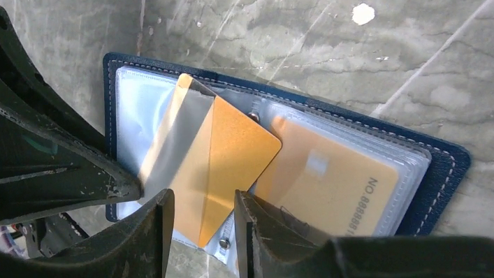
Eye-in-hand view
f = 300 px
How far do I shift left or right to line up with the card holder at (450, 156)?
right 8.2cm
